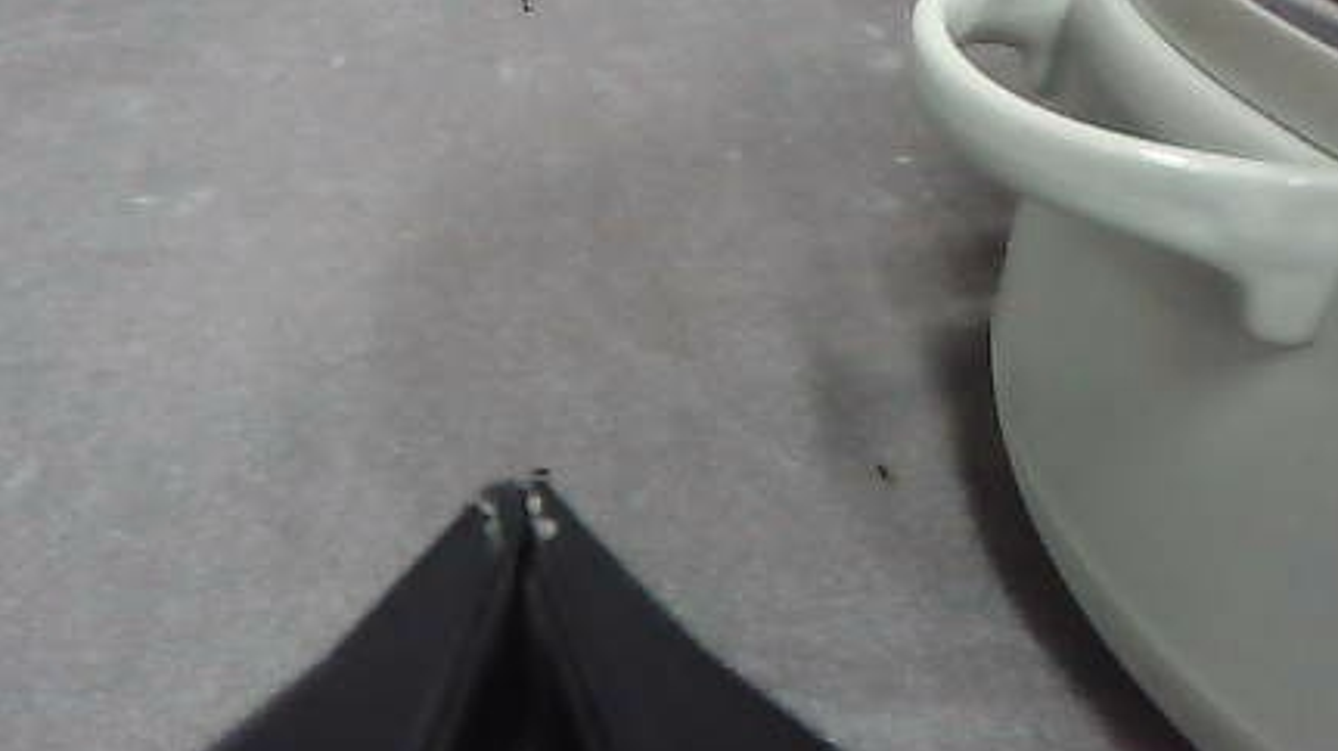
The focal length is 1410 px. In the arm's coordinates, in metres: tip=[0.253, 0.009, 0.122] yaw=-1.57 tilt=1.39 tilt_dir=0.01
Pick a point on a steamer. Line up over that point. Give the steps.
Steamer: at (1289, 395)
Where the gripper would land: below the picture
Error right in the picture ≈ 0.099 m
Error up in the picture ≈ 0.046 m
Picture right, in the arm's axes = (cos(yaw), sin(yaw)) = (cos(-1.57), sin(-1.57)) = (0.001, -1.000)
Picture up, in the arm's axes = (-sin(yaw), cos(yaw)) = (1.000, 0.001)
Move = error right × picture right + error up × picture up = 0.099 × (0.001, -1.000) + 0.046 × (1.000, 0.001) = (0.046, -0.099) m
Target = tip + move = (0.253, 0.009) + (0.046, -0.099) = (0.299, -0.090) m
Distance to move = √(0.046² + (-0.099)²) = 0.109 m
Lined up before moving (within 0.02 m)? 0.109 ≥ 0.02, so no
